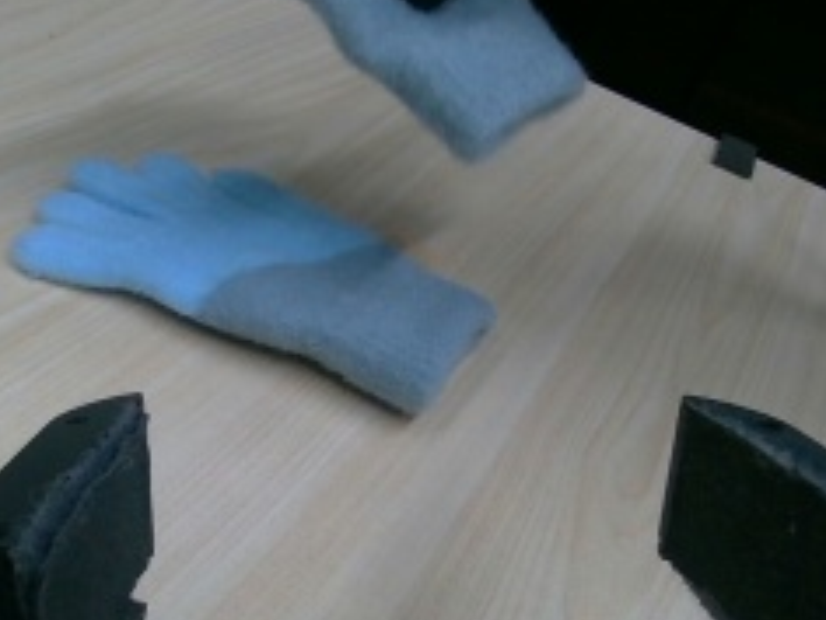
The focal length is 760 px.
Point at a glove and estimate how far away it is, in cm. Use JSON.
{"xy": [215, 246], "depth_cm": 21.9}
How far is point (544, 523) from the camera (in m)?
0.189
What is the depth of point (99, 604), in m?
0.080
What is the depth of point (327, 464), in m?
0.185
